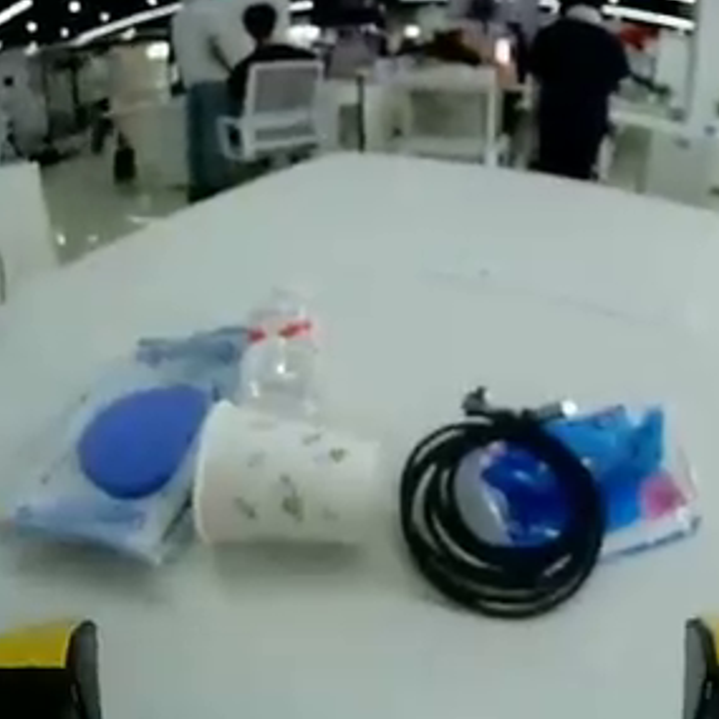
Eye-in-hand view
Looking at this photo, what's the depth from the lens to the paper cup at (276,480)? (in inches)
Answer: ~9.0 inches
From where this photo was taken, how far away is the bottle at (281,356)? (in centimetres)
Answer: ~31.8 centimetres
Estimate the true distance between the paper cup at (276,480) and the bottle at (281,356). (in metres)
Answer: ~0.109 metres
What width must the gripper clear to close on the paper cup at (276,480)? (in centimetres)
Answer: ~5.6 centimetres
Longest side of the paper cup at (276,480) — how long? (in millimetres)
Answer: ~81 millimetres
